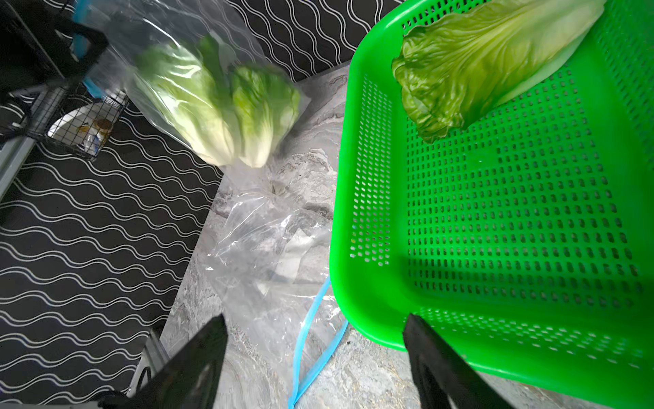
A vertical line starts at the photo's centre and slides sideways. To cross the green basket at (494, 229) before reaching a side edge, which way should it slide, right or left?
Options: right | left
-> right
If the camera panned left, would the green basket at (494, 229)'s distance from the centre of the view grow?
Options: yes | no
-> yes
